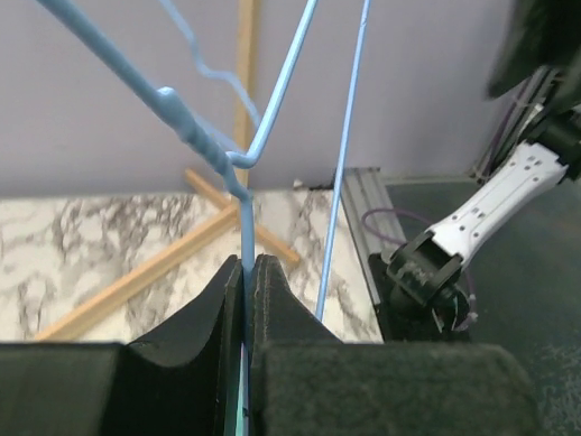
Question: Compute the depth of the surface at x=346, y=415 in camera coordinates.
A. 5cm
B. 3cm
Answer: B

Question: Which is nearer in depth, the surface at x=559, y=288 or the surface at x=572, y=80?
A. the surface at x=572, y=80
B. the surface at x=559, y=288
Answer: A

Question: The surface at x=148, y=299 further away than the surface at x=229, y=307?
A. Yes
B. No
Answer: A

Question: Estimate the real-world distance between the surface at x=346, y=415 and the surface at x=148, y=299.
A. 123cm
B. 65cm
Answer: B

